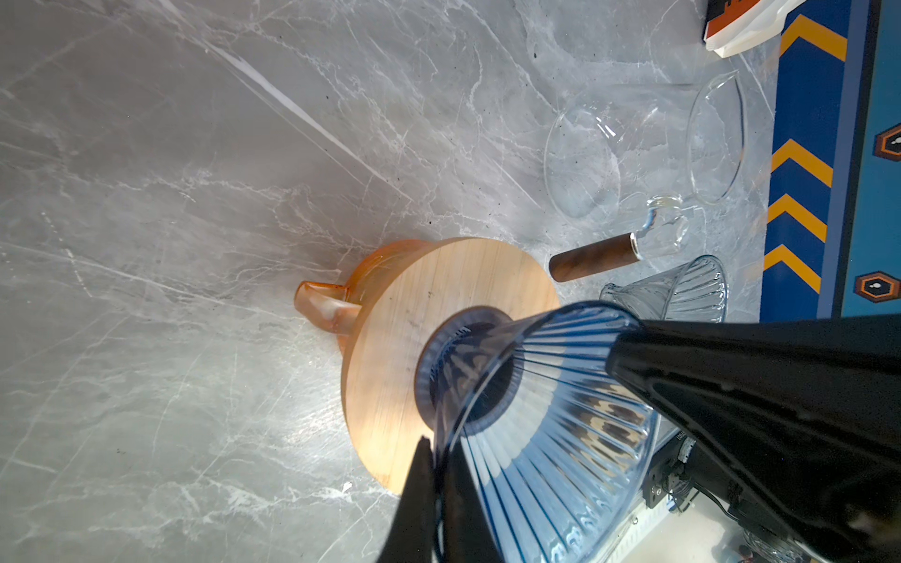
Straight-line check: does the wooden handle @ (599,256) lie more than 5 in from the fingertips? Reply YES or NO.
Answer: YES
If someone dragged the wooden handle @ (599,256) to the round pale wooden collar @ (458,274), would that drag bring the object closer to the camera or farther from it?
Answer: closer
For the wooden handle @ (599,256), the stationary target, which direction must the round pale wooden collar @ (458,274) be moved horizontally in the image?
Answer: right
